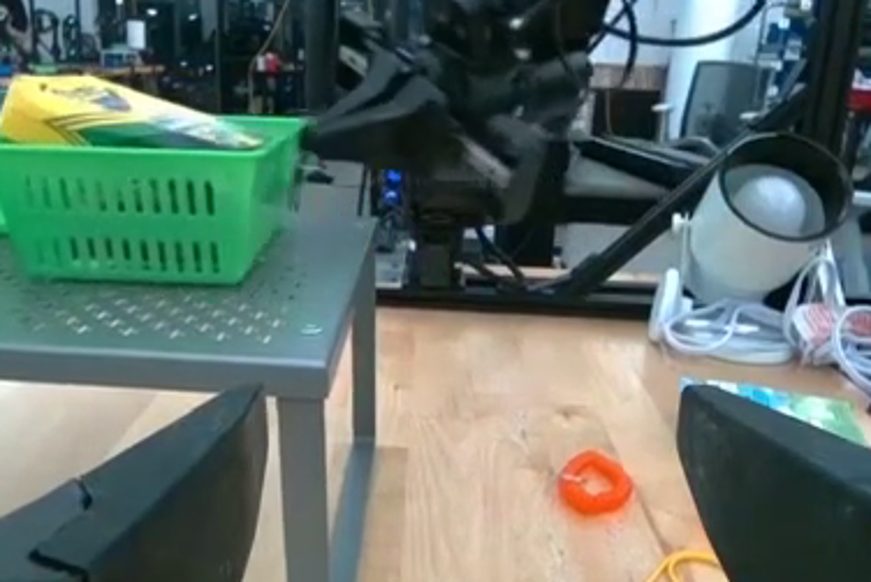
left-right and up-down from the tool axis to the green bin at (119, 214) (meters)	0.124 to the left, 0.022 down
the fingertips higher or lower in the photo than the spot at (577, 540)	higher
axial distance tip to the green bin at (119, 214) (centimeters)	19.0
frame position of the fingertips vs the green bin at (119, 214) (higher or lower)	lower
